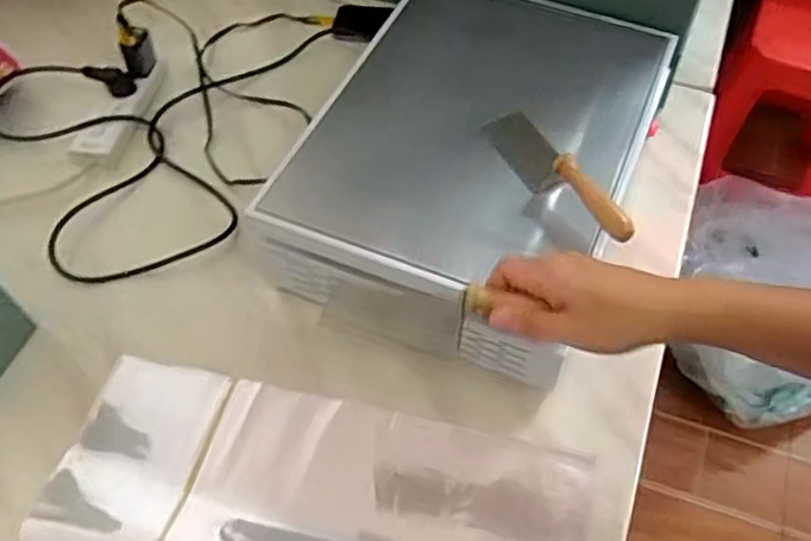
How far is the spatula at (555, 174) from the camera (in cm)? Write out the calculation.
Edge pixels: (497, 119), (621, 243)
Real span ~ 16.2 cm
Span in the image = sqrt((621 - 497)**2 + (243 - 119)**2) = 175 px
Focal length ~ 720 px
Distance = focal length * real span / span in the image = 720 * 16.2 / 175 = 66.7 cm
